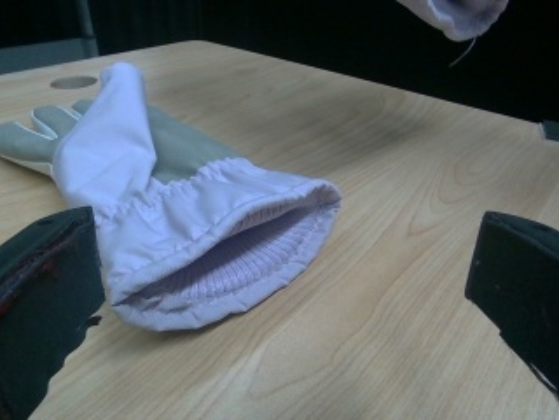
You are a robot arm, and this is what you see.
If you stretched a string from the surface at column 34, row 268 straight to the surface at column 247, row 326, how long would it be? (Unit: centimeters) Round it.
11cm
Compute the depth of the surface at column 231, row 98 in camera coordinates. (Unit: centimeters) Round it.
38cm
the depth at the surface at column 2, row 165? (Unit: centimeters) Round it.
25cm
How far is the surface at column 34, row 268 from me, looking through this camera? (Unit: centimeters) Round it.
6cm
